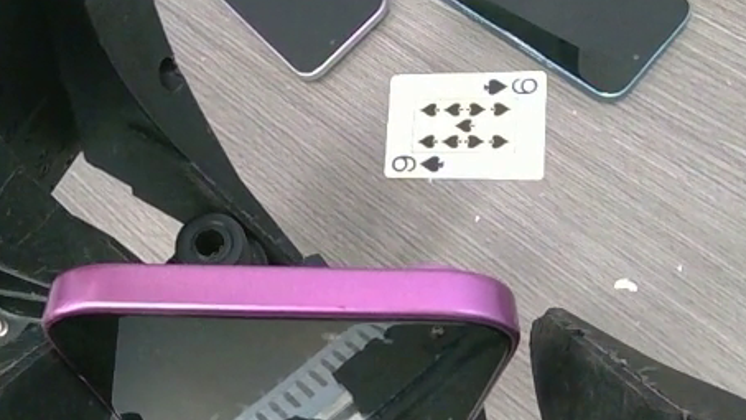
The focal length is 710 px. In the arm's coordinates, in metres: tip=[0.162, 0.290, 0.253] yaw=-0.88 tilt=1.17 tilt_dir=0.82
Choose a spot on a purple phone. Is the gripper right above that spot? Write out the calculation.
Purple phone: pixel (279, 412)
Spot straight below the gripper: (323, 321)
Offset right in the image ≈ -0.004 m
Offset up in the image ≈ -0.019 m
Image right, in the arm's axes = (cos(yaw), sin(yaw)) = (cos(-0.88), sin(-0.88)) = (0.637, -0.771)
Image up, in the arm's axes = (-sin(yaw), cos(yaw)) = (0.771, 0.637)
Move = offset right × image right + offset up × image up = -0.004 × (0.637, -0.771) + (-0.019) × (0.771, 0.637) = (-0.017, -0.009) m
Goal = tip + move = (0.162, 0.290) + (-0.017, -0.009) = (0.145, 0.281) m
Distance to move = √((-0.017)² + (-0.009)²) = 0.019 m
Lined up (within 0.02 m)? 0.019 < 0.02, so yes
